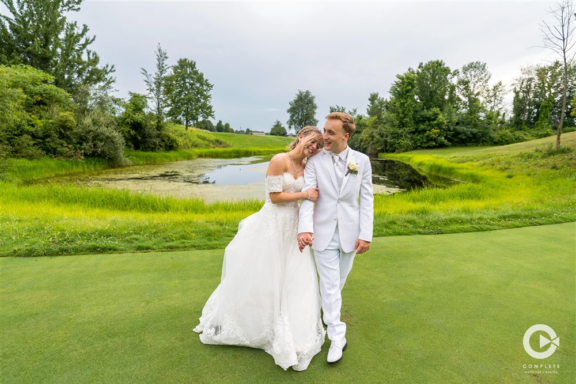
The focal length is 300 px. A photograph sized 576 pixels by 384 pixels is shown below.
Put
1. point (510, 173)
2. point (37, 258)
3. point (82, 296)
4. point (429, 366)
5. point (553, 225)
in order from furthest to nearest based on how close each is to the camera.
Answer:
point (510, 173), point (553, 225), point (37, 258), point (82, 296), point (429, 366)

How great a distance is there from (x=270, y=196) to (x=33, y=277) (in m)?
3.17

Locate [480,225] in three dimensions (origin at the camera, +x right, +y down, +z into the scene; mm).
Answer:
(4024, 710, 6281)

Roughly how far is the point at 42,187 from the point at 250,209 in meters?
6.81

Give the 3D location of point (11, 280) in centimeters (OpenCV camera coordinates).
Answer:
(-325, 104, 353)

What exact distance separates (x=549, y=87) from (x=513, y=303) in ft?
177

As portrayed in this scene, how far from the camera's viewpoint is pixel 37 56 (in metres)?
22.5

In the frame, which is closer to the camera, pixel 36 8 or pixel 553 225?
pixel 553 225

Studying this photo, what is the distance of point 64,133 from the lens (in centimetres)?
1723

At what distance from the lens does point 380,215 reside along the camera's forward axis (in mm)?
7141

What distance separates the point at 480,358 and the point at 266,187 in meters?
2.14

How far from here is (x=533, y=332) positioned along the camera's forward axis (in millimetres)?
2617

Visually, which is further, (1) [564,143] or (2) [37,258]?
(1) [564,143]

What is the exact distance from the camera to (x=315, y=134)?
8.55 feet

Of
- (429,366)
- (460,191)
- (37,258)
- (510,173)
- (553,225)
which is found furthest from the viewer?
(510,173)

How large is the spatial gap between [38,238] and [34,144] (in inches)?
599

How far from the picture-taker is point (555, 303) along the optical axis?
10.1ft

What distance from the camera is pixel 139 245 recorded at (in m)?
4.79

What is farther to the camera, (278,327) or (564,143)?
(564,143)

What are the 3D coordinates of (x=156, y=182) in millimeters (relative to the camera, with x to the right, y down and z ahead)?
(-6609, -463, 15102)

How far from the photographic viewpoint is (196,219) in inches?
270

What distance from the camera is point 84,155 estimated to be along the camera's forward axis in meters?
18.4

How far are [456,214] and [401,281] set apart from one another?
463 cm
